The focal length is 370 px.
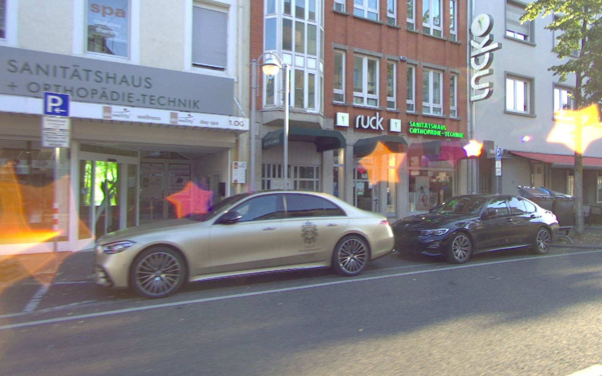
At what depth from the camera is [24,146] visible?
52.4ft

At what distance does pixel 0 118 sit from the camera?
769 centimetres

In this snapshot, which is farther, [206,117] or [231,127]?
[231,127]

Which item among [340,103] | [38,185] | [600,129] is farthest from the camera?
[600,129]

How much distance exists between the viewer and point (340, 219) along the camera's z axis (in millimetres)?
6585

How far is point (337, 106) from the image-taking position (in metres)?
11.8

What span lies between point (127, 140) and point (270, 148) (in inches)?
148

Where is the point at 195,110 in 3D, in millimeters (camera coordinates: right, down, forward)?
(-2455, -1751, 8695)

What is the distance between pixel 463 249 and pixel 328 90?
6.16 m

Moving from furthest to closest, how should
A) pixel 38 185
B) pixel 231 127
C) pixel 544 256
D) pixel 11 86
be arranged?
pixel 38 185, pixel 231 127, pixel 544 256, pixel 11 86

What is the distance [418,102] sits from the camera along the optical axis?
13.3 metres

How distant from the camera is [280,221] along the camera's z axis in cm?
607

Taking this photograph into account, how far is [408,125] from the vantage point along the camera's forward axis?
12858mm

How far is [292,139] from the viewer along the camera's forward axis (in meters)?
11.2

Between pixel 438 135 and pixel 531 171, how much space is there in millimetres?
6115

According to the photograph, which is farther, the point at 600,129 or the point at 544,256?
the point at 600,129

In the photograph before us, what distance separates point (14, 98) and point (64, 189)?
7.97 feet

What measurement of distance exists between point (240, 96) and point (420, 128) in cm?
654

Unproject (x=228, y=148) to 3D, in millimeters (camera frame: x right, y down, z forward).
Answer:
(-1993, -1041, 10270)

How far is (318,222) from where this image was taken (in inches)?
253

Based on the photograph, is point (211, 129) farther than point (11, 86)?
Yes

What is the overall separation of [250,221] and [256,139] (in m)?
4.97

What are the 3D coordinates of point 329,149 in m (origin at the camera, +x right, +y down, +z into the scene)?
(0.89, -1.14, 11.60)
